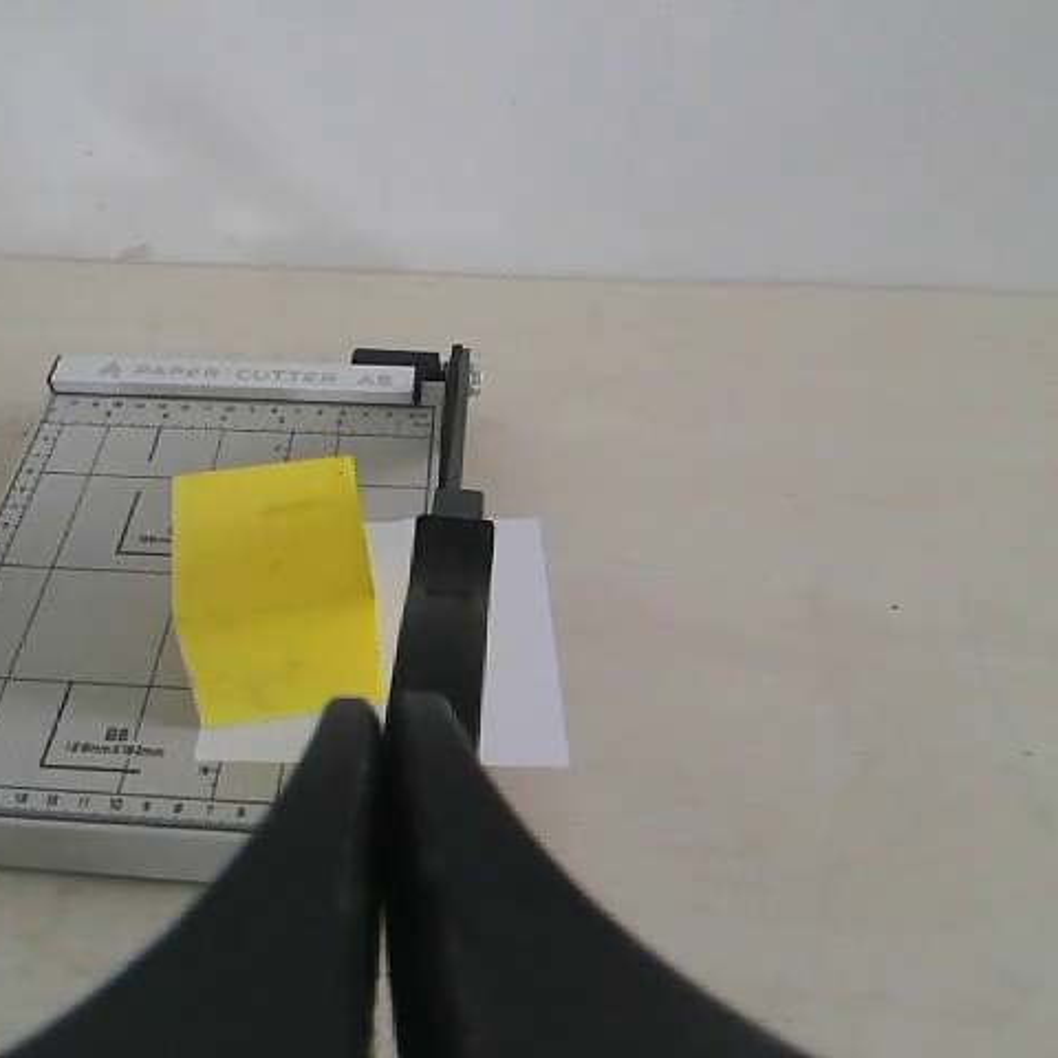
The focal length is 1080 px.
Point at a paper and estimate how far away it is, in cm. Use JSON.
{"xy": [272, 563], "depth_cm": 33.2}
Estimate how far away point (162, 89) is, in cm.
55.6
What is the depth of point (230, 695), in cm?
34.7
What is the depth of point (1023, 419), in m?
0.507
